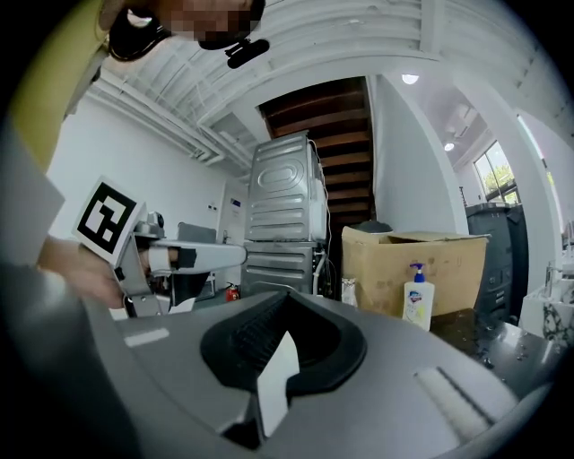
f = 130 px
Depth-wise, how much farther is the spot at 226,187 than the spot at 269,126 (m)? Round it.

Close to 1.1 m.

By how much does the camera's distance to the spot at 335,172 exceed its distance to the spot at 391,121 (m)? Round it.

About 0.9 m.

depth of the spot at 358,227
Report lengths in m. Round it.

It's about 1.2 m away.

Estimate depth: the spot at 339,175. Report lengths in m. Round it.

Maybe 1.8 m.

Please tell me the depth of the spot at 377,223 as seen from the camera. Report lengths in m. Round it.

It's 1.2 m away.

